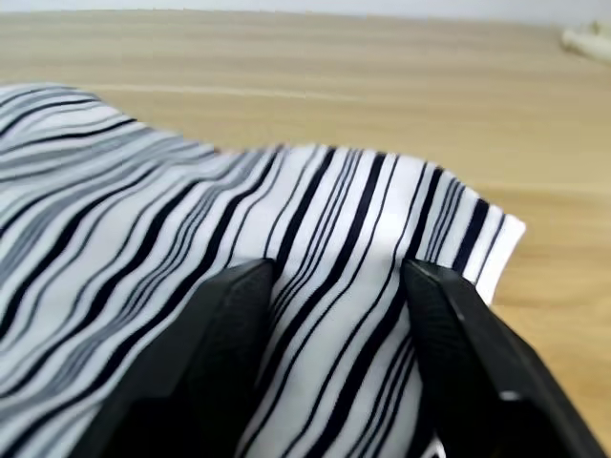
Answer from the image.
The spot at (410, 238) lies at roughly 0.106 m from the camera.
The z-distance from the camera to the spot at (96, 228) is 0.106 m.
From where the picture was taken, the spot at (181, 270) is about 0.101 m away.
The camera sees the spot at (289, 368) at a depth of 0.084 m.
